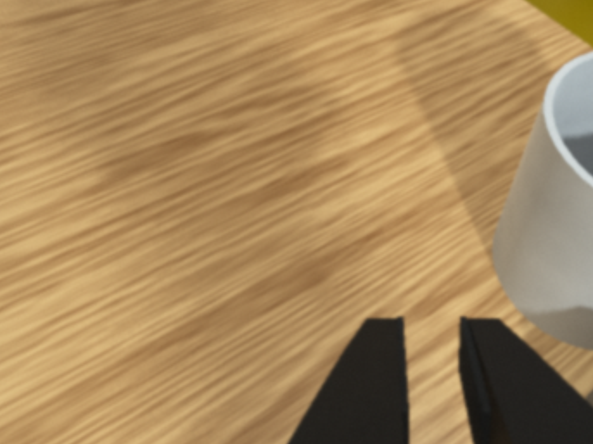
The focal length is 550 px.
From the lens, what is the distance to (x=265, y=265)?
0.267 meters

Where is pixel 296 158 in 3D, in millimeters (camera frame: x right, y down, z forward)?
(1, -36, 302)

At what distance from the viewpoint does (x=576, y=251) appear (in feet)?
0.610

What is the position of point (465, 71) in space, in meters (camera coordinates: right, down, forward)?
(0.108, -0.096, 0.330)

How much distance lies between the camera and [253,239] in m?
0.276

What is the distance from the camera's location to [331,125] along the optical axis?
0.313 metres

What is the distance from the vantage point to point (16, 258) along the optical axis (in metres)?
0.282

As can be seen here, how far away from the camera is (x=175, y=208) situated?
290 millimetres

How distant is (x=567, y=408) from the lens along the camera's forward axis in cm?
8.4

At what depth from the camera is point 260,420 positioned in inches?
9.06

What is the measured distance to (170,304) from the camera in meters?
0.261
